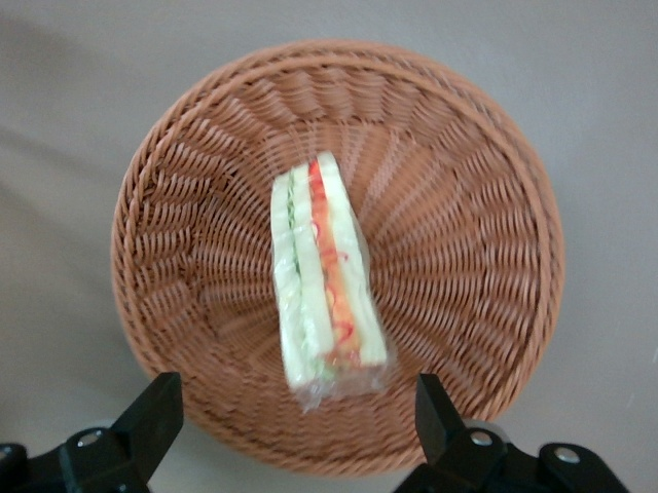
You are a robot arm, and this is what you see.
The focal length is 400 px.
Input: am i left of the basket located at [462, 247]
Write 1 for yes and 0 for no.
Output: 1
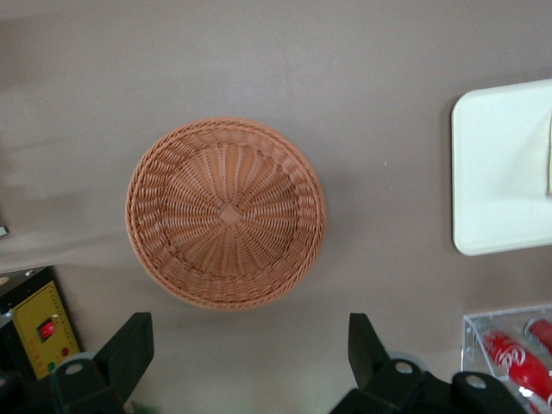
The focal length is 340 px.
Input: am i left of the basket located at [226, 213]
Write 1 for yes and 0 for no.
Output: 0
